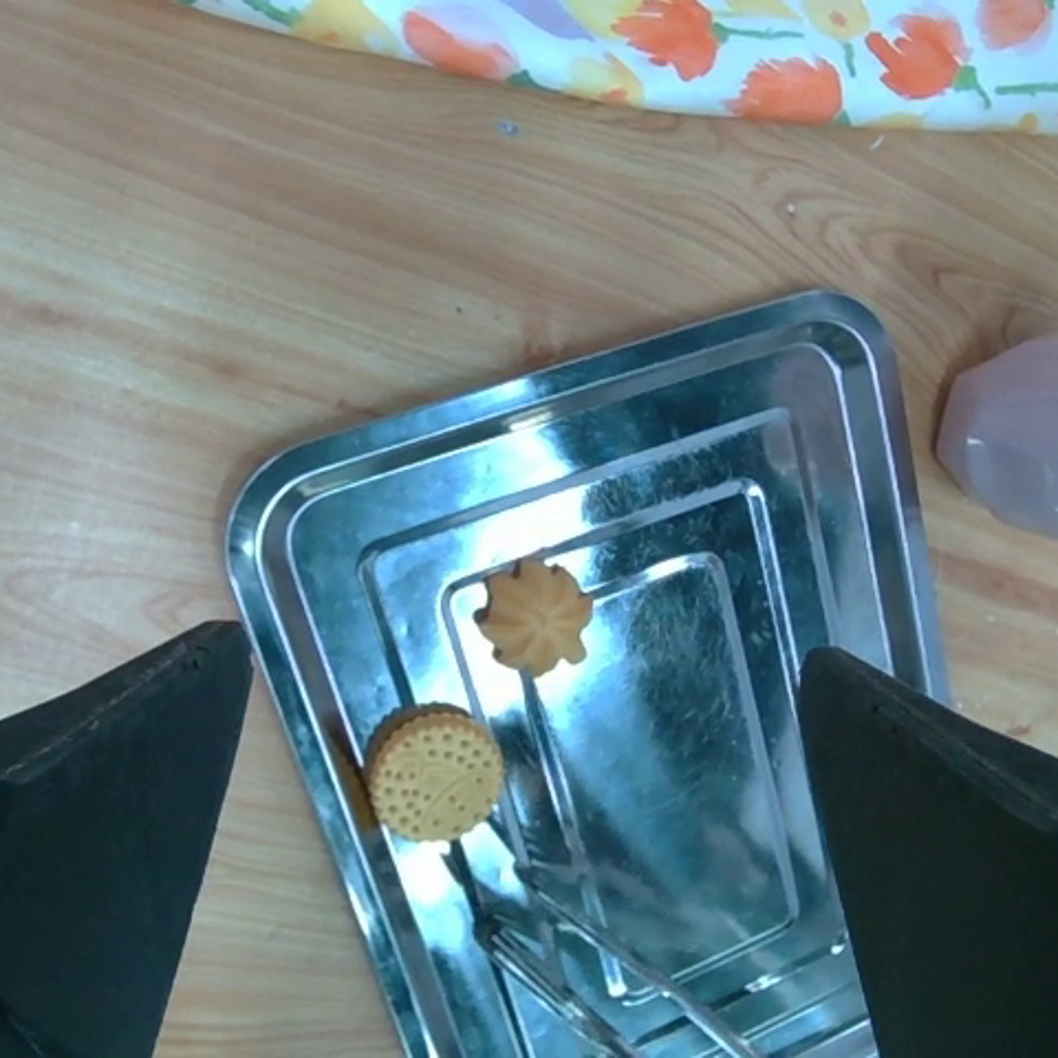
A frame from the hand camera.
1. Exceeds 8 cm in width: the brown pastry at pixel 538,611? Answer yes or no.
no
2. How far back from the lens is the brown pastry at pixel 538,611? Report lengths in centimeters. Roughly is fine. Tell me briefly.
The depth is 34 cm.
